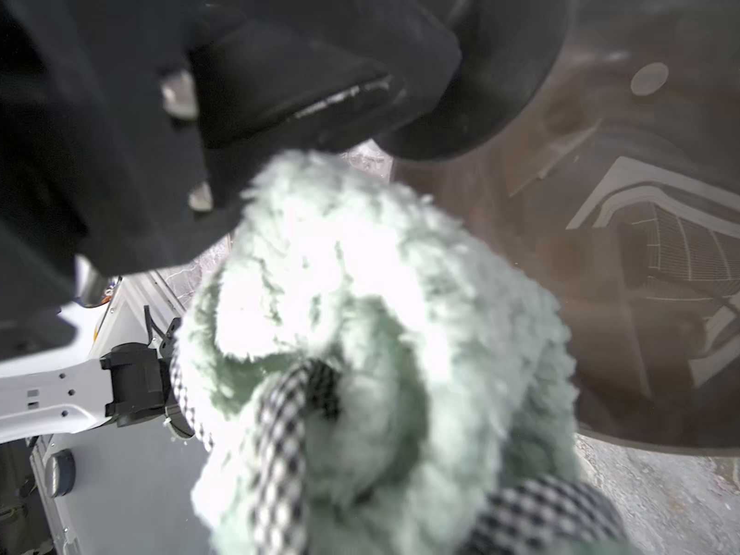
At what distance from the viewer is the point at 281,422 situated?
0.200 feet

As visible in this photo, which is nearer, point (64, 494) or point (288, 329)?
point (288, 329)

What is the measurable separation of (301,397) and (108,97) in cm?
5.6

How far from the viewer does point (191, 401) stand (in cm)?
7.9

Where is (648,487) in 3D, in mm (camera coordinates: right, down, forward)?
(210, 149, 259)

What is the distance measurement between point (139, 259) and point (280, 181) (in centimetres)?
3.5

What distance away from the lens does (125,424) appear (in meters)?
0.344

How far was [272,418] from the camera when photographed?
0.062 metres

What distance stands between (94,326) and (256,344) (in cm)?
75.3

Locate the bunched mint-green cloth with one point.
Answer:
(370,312)

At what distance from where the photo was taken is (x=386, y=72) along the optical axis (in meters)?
0.069

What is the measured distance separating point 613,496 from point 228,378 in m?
0.325

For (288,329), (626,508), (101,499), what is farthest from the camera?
(101,499)

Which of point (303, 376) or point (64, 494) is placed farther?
point (64, 494)

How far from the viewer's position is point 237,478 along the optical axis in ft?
0.192

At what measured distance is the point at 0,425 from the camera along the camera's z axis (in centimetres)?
24.9

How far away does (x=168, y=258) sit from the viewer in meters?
0.067

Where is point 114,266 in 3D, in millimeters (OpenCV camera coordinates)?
(-55, -2, 63)
